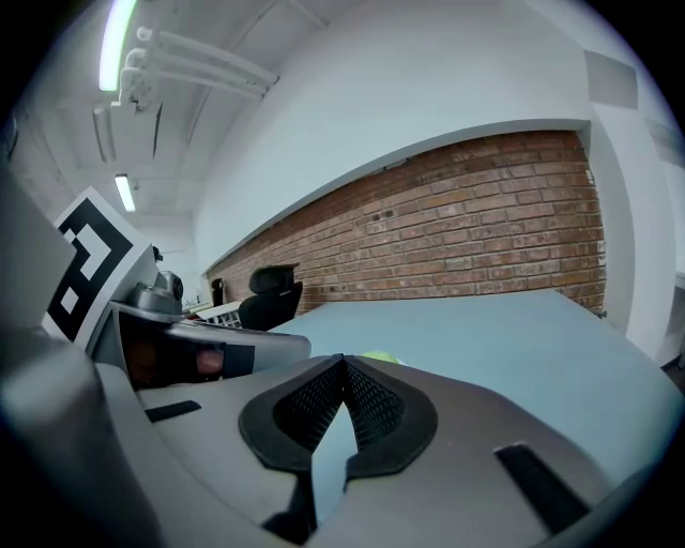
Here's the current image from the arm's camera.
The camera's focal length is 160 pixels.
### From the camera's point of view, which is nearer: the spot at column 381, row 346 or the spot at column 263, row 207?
the spot at column 381, row 346

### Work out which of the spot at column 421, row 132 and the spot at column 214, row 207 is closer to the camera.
the spot at column 421, row 132

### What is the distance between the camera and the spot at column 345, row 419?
about 21.5 cm

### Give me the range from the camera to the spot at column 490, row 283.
about 53.0 cm

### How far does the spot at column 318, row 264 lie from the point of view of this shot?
about 104.3 cm

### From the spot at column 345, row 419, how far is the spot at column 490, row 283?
about 70.9 cm

